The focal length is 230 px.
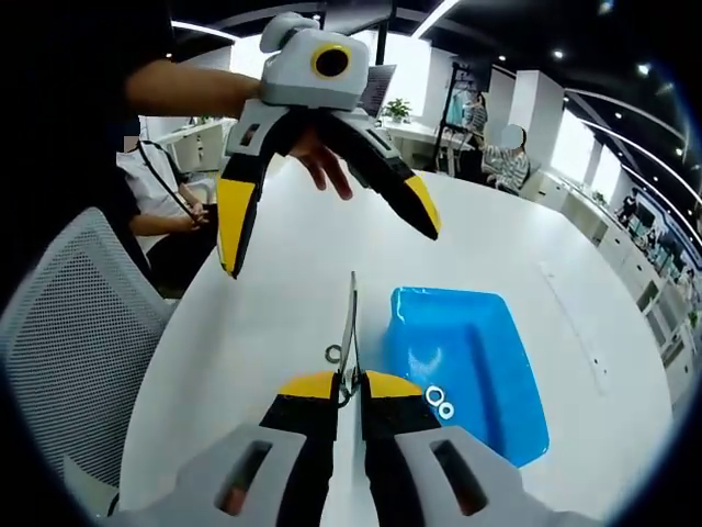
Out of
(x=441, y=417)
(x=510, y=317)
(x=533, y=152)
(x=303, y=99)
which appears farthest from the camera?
(x=533, y=152)

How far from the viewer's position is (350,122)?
159 millimetres

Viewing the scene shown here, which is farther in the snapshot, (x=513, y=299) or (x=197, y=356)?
(x=513, y=299)

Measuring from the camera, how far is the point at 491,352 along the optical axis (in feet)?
0.64

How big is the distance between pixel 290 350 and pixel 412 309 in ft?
0.40

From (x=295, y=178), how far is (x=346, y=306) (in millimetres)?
402

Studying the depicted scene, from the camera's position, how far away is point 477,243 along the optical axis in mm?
384

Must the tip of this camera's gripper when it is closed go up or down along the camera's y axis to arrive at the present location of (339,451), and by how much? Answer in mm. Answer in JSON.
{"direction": "down", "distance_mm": 76}

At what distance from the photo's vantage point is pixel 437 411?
16.2cm

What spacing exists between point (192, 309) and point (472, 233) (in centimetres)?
47.4

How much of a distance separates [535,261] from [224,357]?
1.764 feet

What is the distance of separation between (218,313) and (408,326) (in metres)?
0.20

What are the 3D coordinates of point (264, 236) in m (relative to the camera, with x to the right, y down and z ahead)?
(-0.131, -0.049, 0.329)

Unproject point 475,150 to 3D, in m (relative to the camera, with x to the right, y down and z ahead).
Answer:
(1.287, -1.233, 1.948)

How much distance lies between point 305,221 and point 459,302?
268 mm

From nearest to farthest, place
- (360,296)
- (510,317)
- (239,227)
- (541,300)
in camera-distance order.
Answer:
1. (239,227)
2. (510,317)
3. (360,296)
4. (541,300)

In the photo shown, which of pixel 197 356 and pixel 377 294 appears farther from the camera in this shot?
pixel 377 294

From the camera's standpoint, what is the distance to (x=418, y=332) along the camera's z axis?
0.735 ft

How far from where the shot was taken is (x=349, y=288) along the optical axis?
0.27m

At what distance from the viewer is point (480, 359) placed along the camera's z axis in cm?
20.1

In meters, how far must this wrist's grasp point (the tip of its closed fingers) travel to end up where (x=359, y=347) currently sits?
0.09

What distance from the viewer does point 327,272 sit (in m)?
0.28

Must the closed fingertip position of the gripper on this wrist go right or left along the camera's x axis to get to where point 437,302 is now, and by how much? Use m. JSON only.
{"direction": "right", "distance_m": 0.077}

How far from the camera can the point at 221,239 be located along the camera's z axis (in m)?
0.10

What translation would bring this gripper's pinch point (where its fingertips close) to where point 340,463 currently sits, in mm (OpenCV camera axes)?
(-13, 83, 2)

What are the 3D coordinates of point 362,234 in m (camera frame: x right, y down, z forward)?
(0.016, -0.054, 0.359)

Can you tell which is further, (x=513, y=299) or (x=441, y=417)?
(x=513, y=299)
